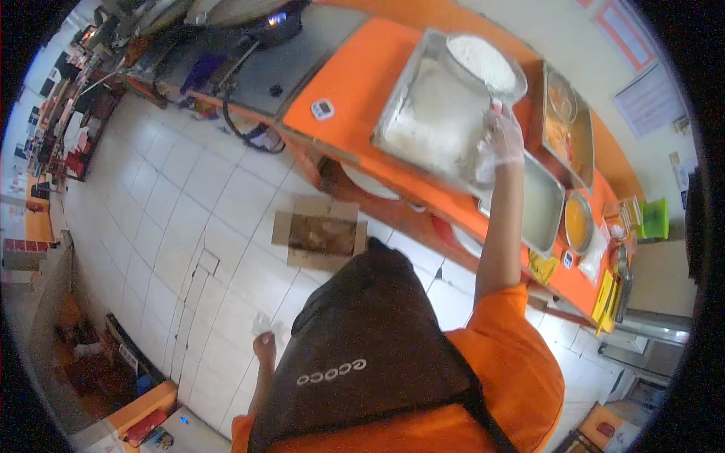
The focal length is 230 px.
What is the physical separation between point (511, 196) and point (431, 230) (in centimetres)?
113.7

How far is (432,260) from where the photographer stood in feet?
4.925

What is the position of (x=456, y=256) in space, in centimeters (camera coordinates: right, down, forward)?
(73.2, 21.6, 146.3)

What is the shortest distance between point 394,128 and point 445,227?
944mm

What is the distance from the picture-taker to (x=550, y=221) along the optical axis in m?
0.565

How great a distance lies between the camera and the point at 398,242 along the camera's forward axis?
4.956 ft

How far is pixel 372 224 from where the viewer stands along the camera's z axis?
1533 mm

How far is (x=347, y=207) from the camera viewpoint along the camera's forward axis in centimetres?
130.7

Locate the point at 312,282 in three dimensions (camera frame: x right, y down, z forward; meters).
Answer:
(-0.240, 0.376, 1.487)

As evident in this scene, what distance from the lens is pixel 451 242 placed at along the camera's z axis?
1414 mm

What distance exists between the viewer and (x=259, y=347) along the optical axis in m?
0.592

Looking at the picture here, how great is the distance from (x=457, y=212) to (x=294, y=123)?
55.9 cm

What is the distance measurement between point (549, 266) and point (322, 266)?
1.092 m

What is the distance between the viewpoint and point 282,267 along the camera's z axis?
1483 mm

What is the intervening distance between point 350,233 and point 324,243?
0.148m

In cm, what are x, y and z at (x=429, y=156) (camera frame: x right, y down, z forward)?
(23.8, -20.6, 64.4)

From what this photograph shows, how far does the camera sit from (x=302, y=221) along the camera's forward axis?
4.079 feet
